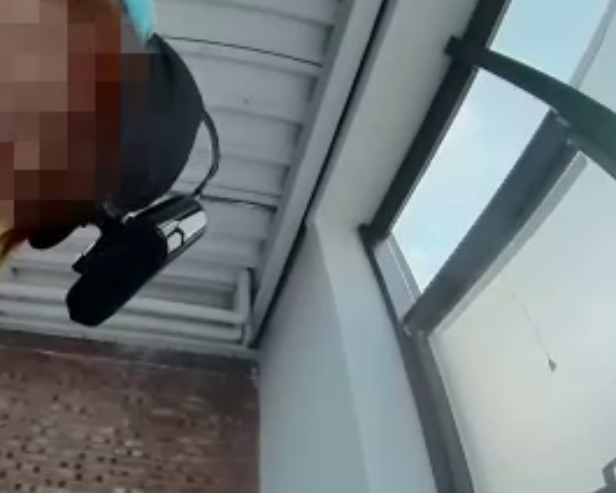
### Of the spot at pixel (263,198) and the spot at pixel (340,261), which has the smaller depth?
spot at pixel (340,261)

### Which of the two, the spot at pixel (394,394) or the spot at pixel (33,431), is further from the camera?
spot at pixel (33,431)

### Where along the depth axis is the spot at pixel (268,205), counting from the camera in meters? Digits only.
2.15

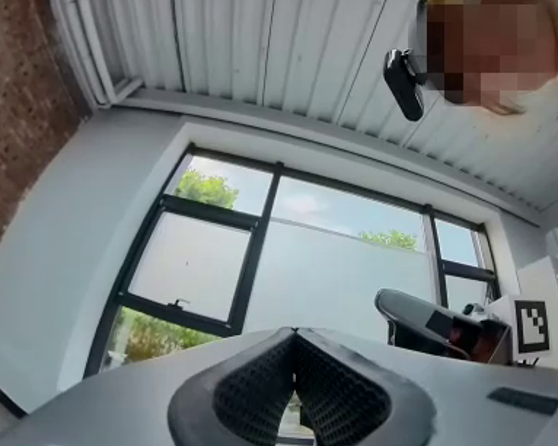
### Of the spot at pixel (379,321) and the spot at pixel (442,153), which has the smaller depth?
spot at pixel (379,321)

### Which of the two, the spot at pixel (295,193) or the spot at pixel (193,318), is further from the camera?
spot at pixel (295,193)

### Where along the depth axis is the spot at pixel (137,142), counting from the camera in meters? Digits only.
1.71

